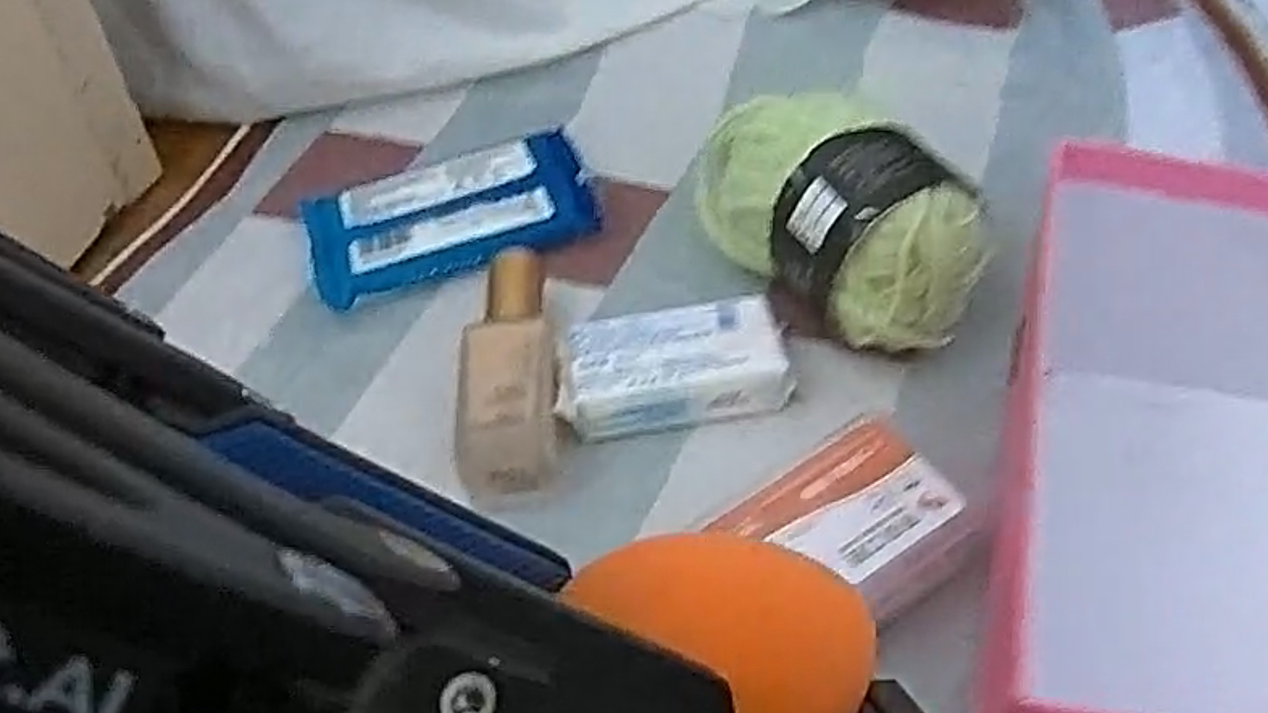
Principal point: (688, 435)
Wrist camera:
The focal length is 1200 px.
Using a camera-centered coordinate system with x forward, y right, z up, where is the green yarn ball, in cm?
[43.2, 7.6, 5.4]
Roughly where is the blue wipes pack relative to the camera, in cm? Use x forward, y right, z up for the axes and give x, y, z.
[51.8, -12.7, 9.5]
